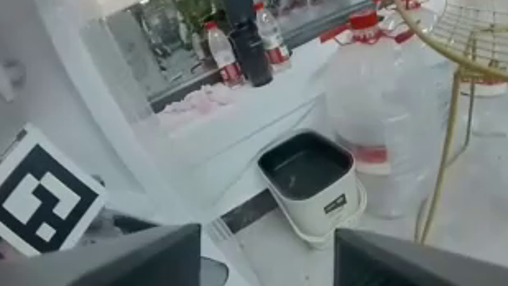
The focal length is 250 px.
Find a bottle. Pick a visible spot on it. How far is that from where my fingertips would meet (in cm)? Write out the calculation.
Where the fingertips would meet: pixel (251, 225), depth ≈ 10.7 cm
Bottle: pixel (280, 58), depth ≈ 76.5 cm
Forward = object depth − fingertip depth = 76.5 − 10.7 = 65.8 cm
Right of the fingertips ≈ 4.8 cm
Down from the fingertips ≈ -21.2 cm
Straight-line distance = √(forward² + right² + down²) = √(65.8² + 4.8² + (-21.2)²) = 69.3 cm
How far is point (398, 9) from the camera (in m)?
0.399
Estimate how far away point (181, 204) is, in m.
0.310
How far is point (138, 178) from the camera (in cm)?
27.6
